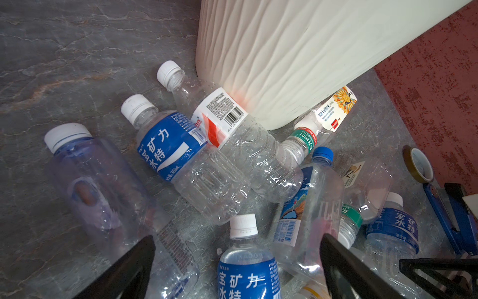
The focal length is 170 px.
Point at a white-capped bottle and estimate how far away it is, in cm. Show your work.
Location: (234, 133)
Opposite edges: (167, 61), (294, 195)
Span in pixels = sqrt((294 - 167)^2 + (195 - 61)^2) = 185 px
Real span: about 22.5 cm
Depth = focal length * real span / span in pixels = 170 * 22.5 / 185 = 20.7 cm
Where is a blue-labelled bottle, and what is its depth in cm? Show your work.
Location: (173, 147)
Opposite edges: (126, 99), (238, 211)
Span in pixels = sqrt((238 - 126)^2 + (211 - 99)^2) = 158 px
Real span: about 16.2 cm
Depth = focal length * real span / span in pixels = 170 * 16.2 / 158 = 17.4 cm
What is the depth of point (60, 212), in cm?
16.5
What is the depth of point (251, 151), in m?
0.202
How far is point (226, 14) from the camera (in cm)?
16.5
